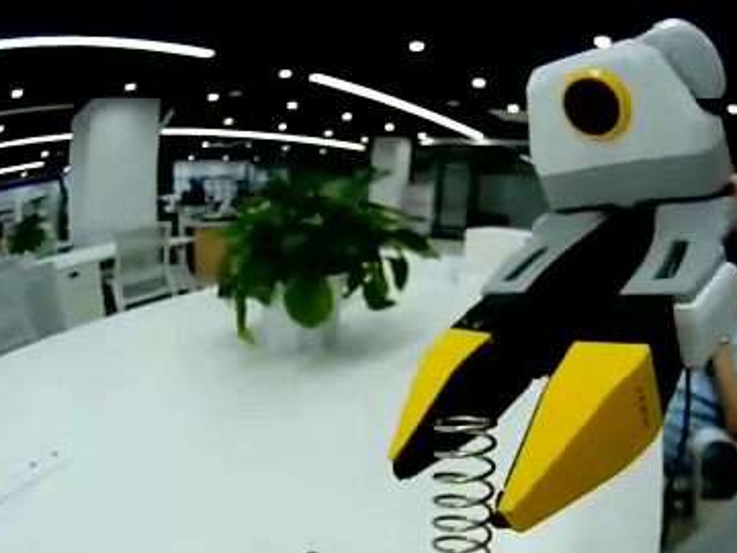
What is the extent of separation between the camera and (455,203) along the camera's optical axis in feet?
18.877

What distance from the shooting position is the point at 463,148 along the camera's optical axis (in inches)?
224.90

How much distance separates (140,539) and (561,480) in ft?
1.197

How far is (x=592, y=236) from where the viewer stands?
0.147m

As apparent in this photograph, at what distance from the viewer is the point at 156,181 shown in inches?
208.41

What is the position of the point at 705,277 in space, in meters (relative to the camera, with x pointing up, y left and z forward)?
(0.004, -0.089, 0.092)

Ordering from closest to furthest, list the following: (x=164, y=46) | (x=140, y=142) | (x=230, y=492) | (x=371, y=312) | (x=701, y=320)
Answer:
1. (x=701, y=320)
2. (x=230, y=492)
3. (x=371, y=312)
4. (x=164, y=46)
5. (x=140, y=142)

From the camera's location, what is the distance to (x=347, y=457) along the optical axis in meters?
0.416

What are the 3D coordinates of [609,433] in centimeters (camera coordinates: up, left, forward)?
(-3.3, -5.3, 8.1)

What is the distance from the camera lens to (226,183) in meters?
6.276

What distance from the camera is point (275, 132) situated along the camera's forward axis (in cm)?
628.2

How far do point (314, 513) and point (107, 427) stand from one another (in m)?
0.328

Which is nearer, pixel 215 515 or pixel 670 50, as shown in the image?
pixel 670 50

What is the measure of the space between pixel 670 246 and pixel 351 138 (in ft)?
21.715

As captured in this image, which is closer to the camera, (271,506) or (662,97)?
(662,97)

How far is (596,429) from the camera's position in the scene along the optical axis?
3.11 inches

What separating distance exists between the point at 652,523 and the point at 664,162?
1.100 feet
